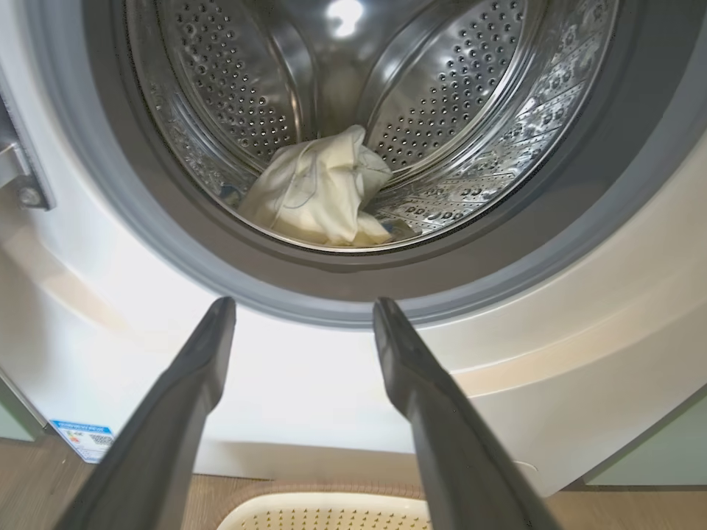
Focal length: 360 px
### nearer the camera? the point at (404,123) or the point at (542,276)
The point at (542,276).

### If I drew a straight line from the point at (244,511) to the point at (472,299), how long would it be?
About 11.2 inches.

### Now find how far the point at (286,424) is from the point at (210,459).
About 5.5 inches.

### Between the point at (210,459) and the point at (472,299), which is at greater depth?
The point at (210,459).

